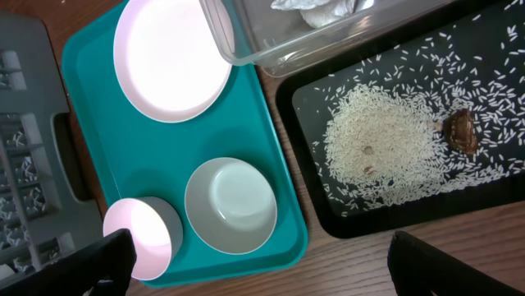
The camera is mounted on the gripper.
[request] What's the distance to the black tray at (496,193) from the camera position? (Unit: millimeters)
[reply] about 264 mm
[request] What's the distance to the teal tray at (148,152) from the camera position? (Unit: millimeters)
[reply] about 404 mm
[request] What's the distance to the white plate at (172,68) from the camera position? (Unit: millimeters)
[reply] about 367 mm
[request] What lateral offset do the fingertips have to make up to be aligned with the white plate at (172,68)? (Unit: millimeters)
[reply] left by 123 mm
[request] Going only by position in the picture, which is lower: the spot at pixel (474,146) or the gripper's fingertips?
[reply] the gripper's fingertips
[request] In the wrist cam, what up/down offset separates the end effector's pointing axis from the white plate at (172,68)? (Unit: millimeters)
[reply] up by 17 mm
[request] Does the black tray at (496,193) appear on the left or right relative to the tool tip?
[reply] right
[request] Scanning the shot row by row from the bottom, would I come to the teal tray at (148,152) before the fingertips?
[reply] no
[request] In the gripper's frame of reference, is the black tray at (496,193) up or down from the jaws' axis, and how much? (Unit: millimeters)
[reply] down by 81 mm
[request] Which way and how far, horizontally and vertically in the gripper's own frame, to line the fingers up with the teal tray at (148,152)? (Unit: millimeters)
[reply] left by 171 mm, down by 104 mm
